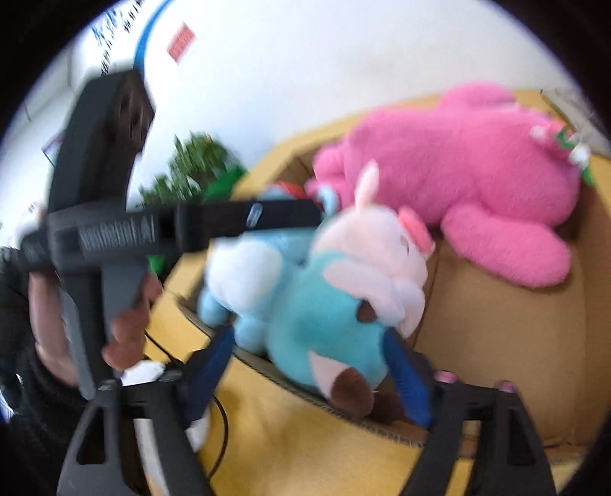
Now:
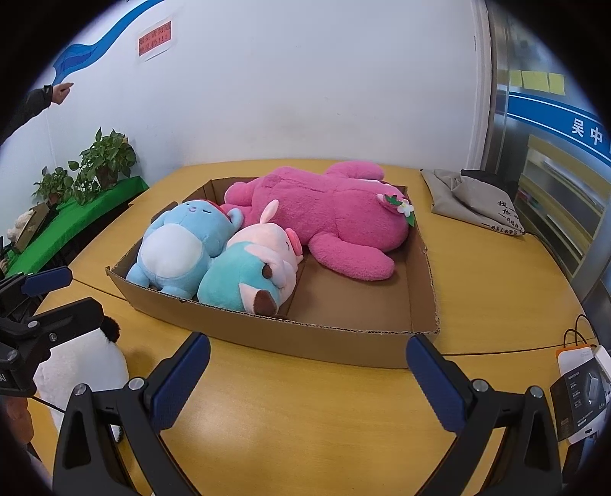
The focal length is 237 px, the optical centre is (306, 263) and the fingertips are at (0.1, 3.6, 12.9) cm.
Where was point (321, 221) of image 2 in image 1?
[454, 188]
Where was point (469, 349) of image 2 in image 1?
out of view
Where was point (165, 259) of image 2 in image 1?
[232, 285]
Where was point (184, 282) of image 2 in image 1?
[263, 311]
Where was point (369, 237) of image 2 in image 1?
[532, 207]
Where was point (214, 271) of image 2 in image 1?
[284, 314]
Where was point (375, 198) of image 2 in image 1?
[530, 136]
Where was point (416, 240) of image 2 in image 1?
[596, 210]
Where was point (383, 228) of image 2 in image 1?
[551, 190]
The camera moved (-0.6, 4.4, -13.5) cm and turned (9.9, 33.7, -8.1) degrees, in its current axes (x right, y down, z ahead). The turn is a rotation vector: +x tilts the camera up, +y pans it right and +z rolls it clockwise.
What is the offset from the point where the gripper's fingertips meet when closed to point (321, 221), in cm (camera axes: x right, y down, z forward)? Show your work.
Same point in image 1: (454, 188)
Lens distortion: too large to triangulate
Estimated depth ≈ 36.4 cm
Right of the camera = (x − centre x) × depth ÷ focal length = (321 − 306) × 36.4 ÷ 237 = 2.3 cm
Down from the camera = (y − centre y) × depth ÷ focal length = (221 − 263) × 36.4 ÷ 237 = -6.5 cm
From the fingertips = (right, down, depth) − fingertips = (2.3, -6.5, 36.4) − (0.1, 3.6, 12.9) = (2.2, -10.1, 23.5) cm
Between the fingers? no
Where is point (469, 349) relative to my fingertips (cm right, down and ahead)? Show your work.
Same point in image 1: out of view, so can't triangulate
Estimated depth ≈ 24.5 cm
Right of the camera ≈ 21.9 cm
Down from the camera ≈ 11.5 cm
From the fingertips = (right, down, depth) − fingertips = (21.9, 11.5, 24.5) − (0.1, 3.6, 12.9) = (21.8, 7.9, 11.6) cm
Between the fingers? no
